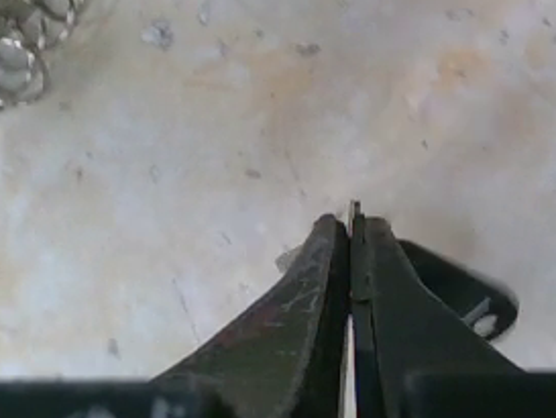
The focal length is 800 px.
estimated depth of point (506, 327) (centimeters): 21.4
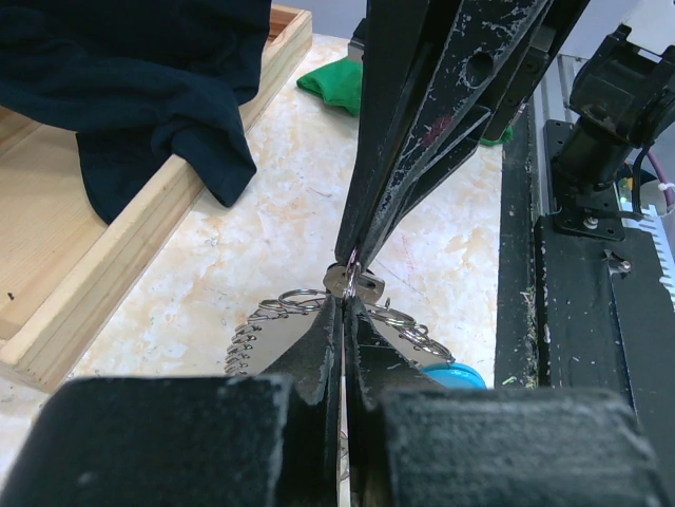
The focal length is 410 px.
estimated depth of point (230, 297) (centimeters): 34.9
